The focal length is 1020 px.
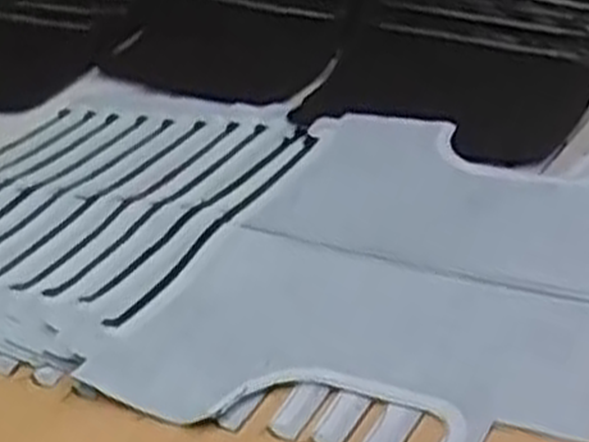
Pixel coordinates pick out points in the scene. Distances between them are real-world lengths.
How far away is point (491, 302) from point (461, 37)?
0.352 metres

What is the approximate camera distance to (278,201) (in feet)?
2.392

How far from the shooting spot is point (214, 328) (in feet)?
1.999

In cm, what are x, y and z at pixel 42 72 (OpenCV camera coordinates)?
(-27.4, -16.2, 111.1)

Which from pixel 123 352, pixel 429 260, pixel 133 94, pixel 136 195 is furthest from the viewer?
pixel 133 94

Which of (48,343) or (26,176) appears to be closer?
(48,343)

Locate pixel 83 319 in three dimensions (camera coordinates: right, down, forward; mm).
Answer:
(-129, 60, 618)

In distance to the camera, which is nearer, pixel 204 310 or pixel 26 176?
pixel 204 310

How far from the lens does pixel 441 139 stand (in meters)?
0.772

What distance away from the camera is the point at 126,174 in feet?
2.616

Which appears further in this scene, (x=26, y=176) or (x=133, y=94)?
(x=133, y=94)

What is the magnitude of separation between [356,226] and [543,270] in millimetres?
132

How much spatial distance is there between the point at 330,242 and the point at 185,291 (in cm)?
10.6

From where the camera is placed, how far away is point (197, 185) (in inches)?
30.22

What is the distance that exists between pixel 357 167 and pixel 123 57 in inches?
17.38

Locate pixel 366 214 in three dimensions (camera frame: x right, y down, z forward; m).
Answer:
(0.049, -0.004, 0.697)

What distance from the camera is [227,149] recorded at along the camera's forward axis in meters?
0.829

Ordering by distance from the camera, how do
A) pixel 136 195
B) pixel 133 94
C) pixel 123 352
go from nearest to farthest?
1. pixel 123 352
2. pixel 136 195
3. pixel 133 94

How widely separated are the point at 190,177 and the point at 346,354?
0.254 metres

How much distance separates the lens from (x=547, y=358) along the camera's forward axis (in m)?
0.566

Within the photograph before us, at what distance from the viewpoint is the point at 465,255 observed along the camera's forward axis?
655mm

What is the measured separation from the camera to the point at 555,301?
1.943 ft

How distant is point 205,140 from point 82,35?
0.298 m
